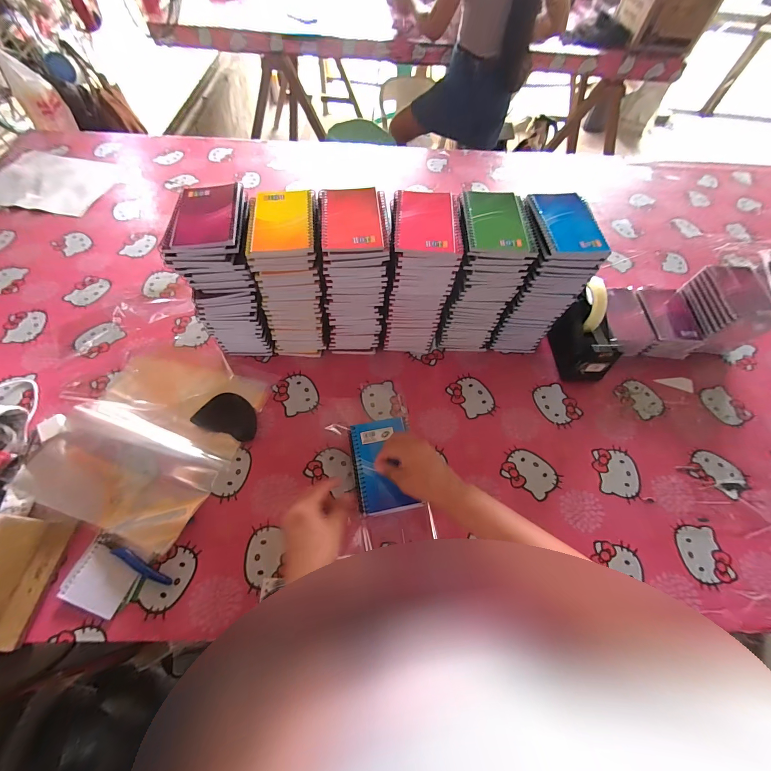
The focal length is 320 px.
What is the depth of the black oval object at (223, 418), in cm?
55.3
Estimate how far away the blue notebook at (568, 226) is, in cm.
47.9
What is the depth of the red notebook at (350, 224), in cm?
46.0
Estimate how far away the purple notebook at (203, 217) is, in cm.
46.0
